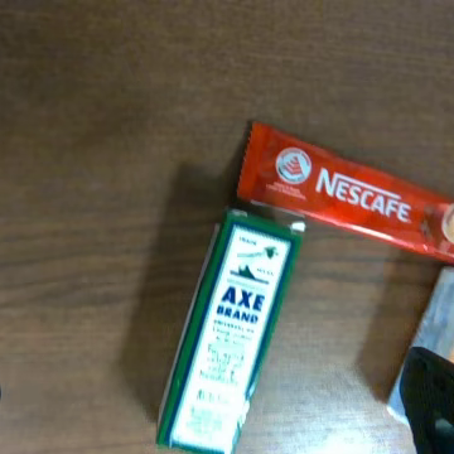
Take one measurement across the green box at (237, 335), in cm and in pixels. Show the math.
Physical size ≈ 3.2 cm
Edge pixels: (187, 320), (267, 345)
Apparent size = √((267 - 187)² + (345 - 320)²) = 84 px
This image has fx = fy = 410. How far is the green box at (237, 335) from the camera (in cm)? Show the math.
Distance from the camera = focal length · physical size / apparent size = 410 · 3.2 / 84 = 15.6 cm
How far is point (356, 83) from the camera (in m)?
0.188
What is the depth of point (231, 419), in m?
0.154
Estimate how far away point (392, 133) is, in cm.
19.3
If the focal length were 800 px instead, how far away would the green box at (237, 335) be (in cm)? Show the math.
Distance from the camera = focal length · physical size / apparent size = 800 · 3.2 / 84 = 30.5 cm
